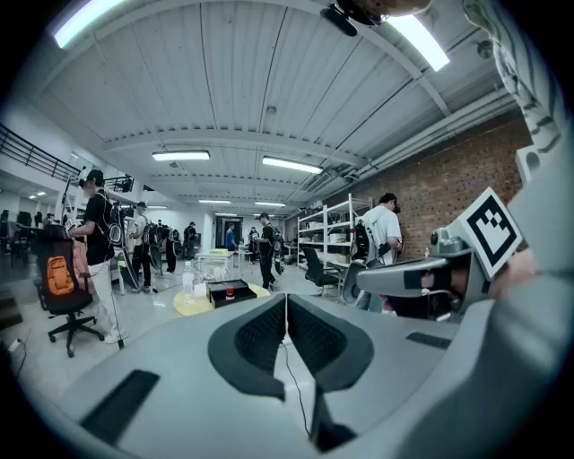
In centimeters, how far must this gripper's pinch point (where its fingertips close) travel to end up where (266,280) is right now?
291.0

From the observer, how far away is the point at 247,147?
96.03 inches

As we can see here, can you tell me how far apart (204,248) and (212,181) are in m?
2.679

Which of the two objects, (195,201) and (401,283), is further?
(195,201)

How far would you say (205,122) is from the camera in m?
1.643

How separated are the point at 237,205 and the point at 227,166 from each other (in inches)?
84.12

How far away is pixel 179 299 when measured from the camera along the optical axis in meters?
0.609

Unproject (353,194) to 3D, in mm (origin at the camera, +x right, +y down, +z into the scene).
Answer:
(1778, -903, 3283)

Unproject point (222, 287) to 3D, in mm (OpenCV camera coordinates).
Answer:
(-387, 357, 747)

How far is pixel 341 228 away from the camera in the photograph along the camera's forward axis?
3.561 meters

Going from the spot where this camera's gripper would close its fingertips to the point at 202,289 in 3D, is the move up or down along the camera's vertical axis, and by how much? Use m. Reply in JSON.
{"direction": "down", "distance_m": 0.370}

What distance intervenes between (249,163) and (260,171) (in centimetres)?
44.3

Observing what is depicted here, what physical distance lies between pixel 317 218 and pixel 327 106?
3.260m

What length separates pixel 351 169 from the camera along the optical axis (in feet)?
9.318

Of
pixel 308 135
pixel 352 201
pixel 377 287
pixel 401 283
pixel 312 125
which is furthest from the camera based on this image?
pixel 352 201

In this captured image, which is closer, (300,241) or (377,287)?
(377,287)

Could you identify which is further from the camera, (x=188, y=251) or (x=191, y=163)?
(x=188, y=251)

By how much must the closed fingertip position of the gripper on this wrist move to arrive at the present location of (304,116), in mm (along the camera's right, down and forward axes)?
(270, -1760, 1585)

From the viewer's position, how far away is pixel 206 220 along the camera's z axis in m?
4.949

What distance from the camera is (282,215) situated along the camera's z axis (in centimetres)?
547.2

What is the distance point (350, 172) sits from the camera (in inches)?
108.52

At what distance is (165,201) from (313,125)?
5938 millimetres

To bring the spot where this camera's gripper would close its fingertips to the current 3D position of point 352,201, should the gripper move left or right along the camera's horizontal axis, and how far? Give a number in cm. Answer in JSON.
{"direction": "right", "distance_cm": 129.9}

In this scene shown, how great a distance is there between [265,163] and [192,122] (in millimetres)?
1478

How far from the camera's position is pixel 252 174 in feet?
11.795

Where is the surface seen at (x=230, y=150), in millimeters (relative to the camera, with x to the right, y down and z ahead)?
(-1172, -1658, 2474)

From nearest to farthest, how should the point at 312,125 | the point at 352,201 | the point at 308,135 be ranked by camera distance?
the point at 312,125, the point at 308,135, the point at 352,201
